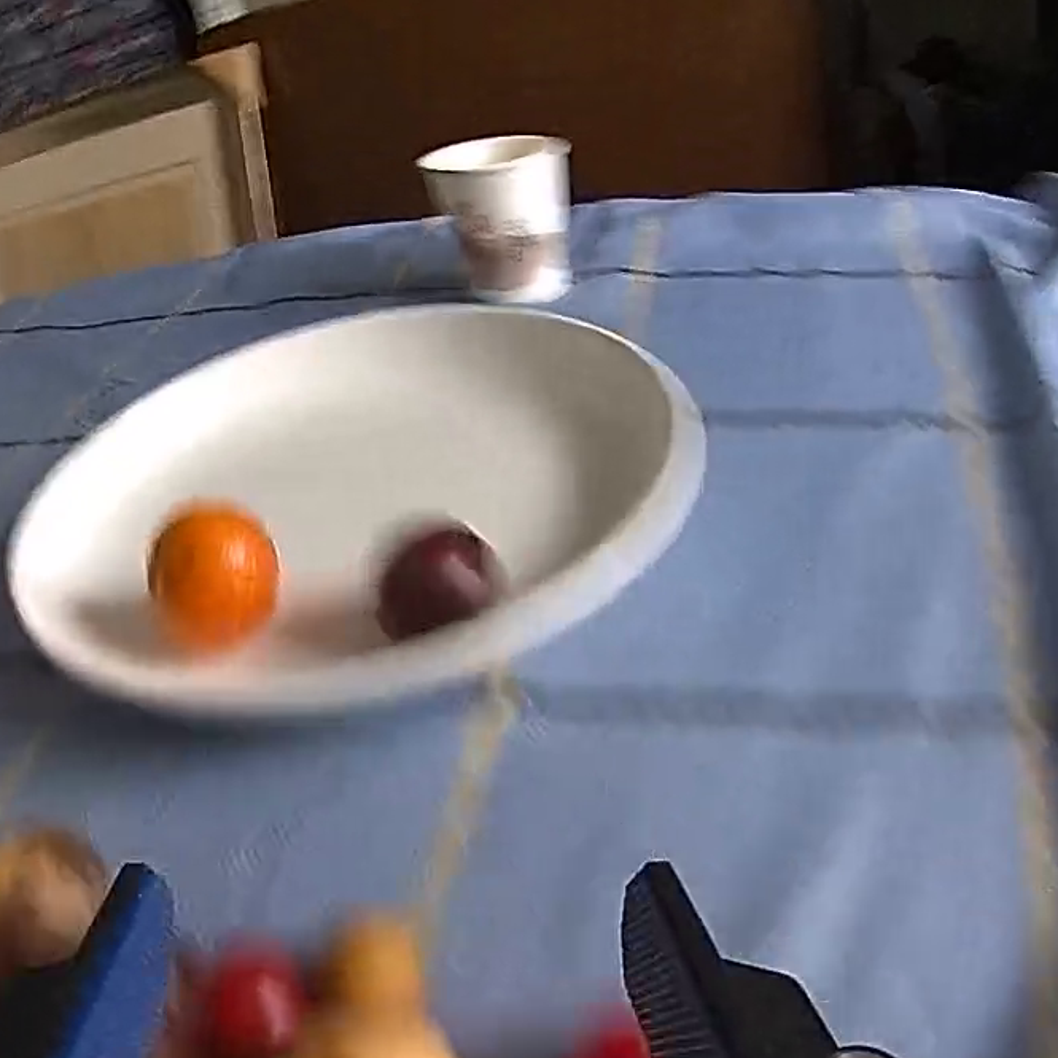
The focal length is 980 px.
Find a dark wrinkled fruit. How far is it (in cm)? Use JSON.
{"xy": [444, 575], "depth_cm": 28.7}
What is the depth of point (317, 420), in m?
0.439
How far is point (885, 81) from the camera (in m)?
0.939
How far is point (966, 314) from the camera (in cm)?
41.7
